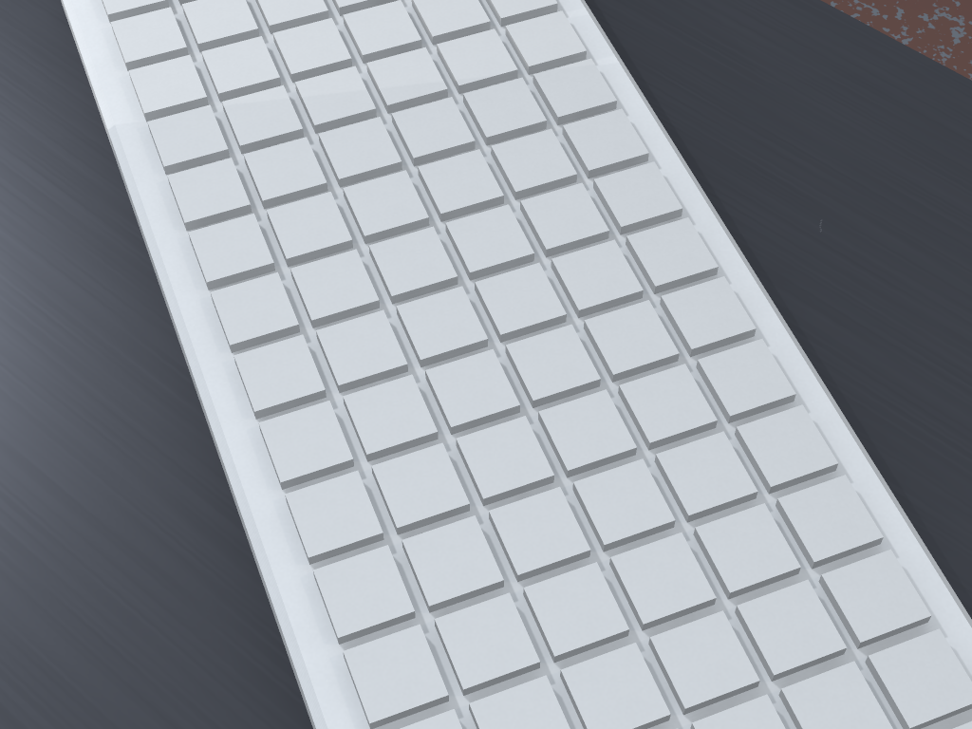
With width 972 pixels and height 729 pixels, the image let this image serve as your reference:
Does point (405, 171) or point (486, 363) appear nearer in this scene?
point (486, 363)

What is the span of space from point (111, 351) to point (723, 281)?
0.143m

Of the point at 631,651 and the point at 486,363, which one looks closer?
the point at 631,651

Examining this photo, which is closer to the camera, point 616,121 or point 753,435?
point 753,435

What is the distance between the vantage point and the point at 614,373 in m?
0.347

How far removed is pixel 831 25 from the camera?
0.436 m

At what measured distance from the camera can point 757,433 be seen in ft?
1.109

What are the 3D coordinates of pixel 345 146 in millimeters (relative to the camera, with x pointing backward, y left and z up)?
(-385, 34, 53)

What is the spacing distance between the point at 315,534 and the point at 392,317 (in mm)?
60

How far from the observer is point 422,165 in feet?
1.253

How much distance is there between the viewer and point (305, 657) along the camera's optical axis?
1.019 feet

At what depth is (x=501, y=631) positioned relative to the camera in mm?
311

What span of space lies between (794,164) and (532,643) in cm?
15.9

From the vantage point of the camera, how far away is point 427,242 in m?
0.368

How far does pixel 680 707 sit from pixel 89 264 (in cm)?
18.1

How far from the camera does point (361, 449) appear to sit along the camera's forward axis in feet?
1.111

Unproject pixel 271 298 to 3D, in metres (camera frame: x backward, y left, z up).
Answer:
(-0.358, 0.048, 0.015)
